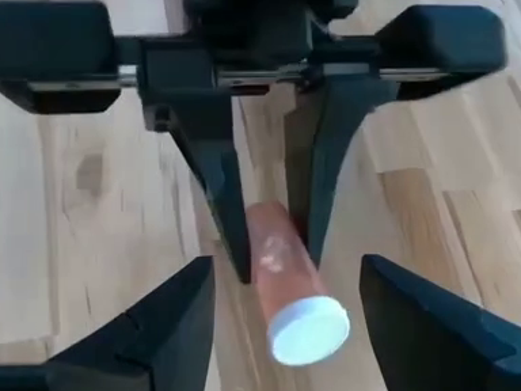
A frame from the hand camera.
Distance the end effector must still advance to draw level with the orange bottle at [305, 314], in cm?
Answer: 1.6 centimeters.
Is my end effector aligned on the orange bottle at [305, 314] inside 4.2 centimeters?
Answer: Yes.
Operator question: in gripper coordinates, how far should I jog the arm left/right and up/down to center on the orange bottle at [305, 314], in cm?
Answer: Right by 0.6 centimeters, down by 2.4 centimeters.
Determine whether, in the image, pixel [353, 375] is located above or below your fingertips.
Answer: Below.
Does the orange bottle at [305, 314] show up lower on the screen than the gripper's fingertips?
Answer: Yes.
